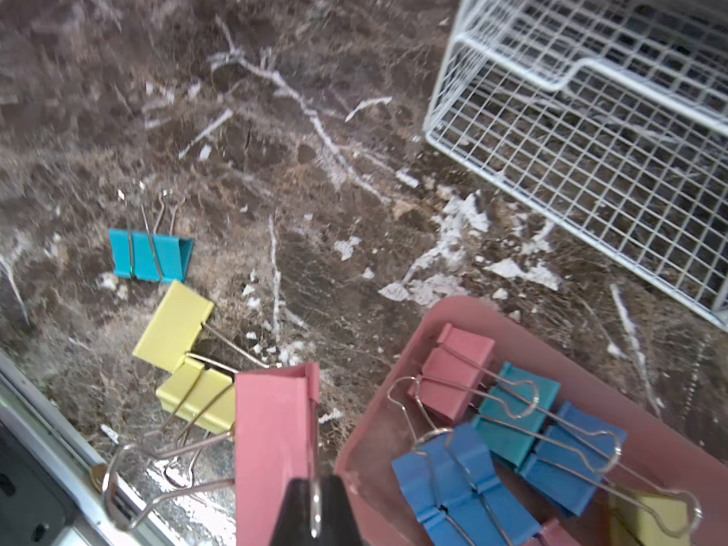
In this image, the depth of the spot at column 254, row 15 is roughly 14 inches.
The photo places the spot at column 167, row 208 at a depth of 11 inches.
Comparing how far the spot at column 415, row 478 and the spot at column 705, row 344 are from the camera, the farther is the spot at column 705, row 344.
The distance from the spot at column 167, row 208 to the spot at column 644, row 295 is 13 inches.
The distance separating the spot at column 514, row 519 and the spot at column 543, row 277 is roughly 6 inches.
